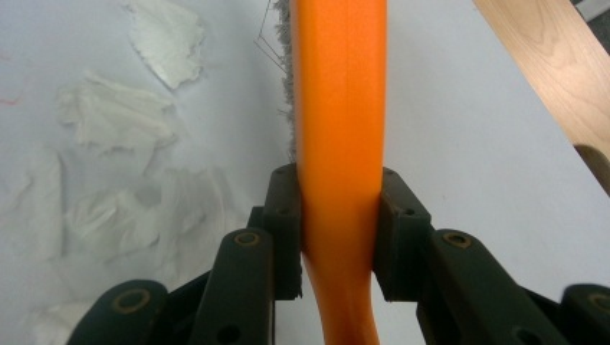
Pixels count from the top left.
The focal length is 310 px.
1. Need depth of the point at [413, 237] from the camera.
approximately 7.5 centimeters
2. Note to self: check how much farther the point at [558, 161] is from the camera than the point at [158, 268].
approximately 4.6 centimeters
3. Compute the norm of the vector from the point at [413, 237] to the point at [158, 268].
approximately 13.9 centimeters
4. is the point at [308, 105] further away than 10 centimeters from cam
no
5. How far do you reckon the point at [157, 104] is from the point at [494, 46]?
approximately 22.0 centimeters
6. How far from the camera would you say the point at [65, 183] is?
approximately 16.0 centimeters
